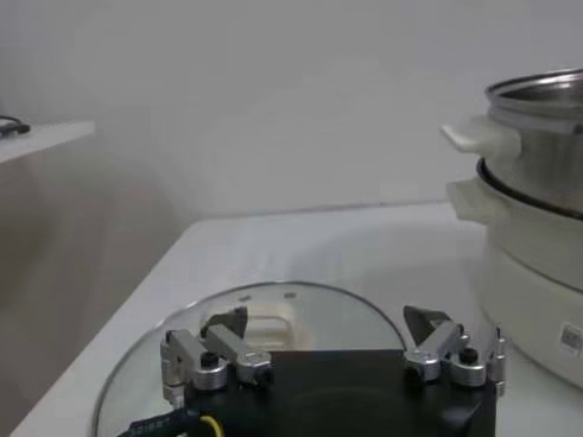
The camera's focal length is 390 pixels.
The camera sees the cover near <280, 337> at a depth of 34 centimetres.
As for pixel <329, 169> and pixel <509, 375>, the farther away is pixel <329, 169>.
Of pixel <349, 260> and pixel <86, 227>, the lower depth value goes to pixel <349, 260>.
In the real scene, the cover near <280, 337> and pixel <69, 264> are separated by 67 centimetres, point to point.
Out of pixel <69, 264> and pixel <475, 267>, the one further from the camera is pixel <69, 264>.
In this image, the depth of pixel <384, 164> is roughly 67 centimetres.
